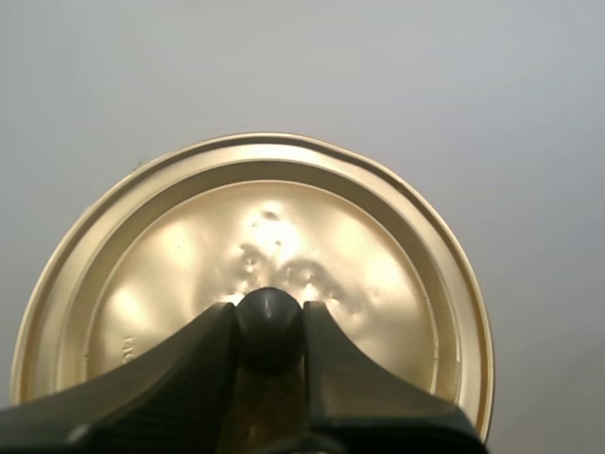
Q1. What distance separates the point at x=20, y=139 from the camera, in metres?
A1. Around 0.343 metres.

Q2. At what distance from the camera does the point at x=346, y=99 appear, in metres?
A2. 0.354 metres, roughly.

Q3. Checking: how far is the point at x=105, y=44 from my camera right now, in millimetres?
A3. It's about 343 millimetres away.

